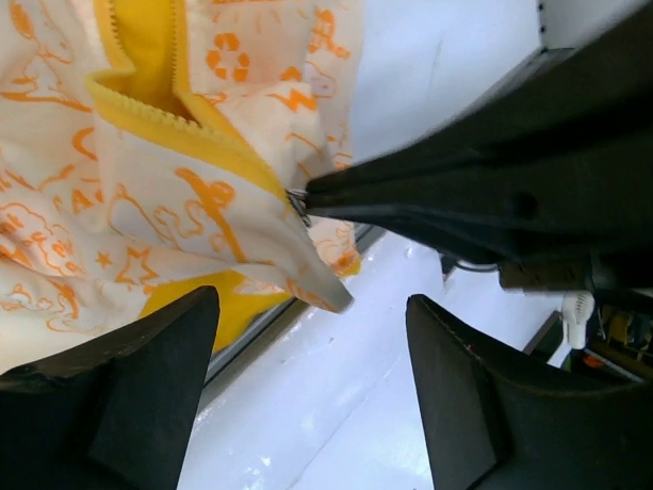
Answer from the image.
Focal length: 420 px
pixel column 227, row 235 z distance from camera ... 13.0 centimetres
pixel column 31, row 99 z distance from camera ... 21.1 centimetres
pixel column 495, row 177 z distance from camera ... 11.4 centimetres
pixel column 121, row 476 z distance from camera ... 8.1 centimetres
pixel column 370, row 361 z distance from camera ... 44.2 centimetres
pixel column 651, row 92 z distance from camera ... 8.7 centimetres
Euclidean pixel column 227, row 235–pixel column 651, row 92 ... 11.2 centimetres
